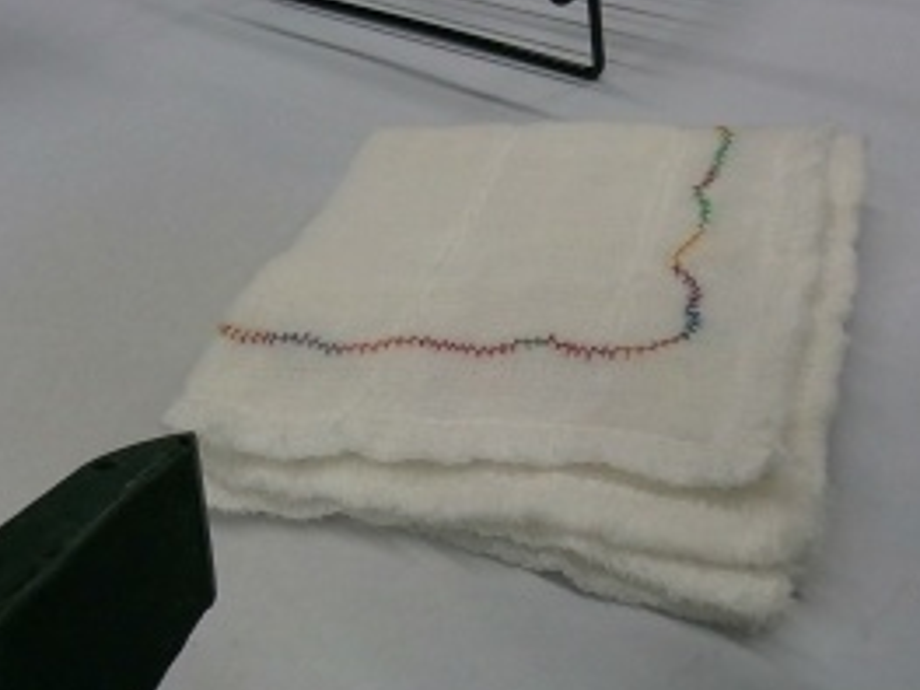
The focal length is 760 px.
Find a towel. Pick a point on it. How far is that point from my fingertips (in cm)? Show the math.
Where the fingertips would meet: at (562, 450), depth ≈ 11.2 cm
Towel: at (515, 373), depth ≈ 17.0 cm
Forward = object depth - fingertip depth = 17.0 - 11.2 = 5.8 cm
Right of the fingertips ≈ -0.6 cm
Down from the fingertips ≈ -1.4 cm
Total distance = √(forward² + right² + down²) = √(5.8² + (-0.6)² + (-1.4)²) = 6.0 cm
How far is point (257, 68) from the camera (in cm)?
32.2
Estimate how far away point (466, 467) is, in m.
0.162
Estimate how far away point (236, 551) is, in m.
0.171
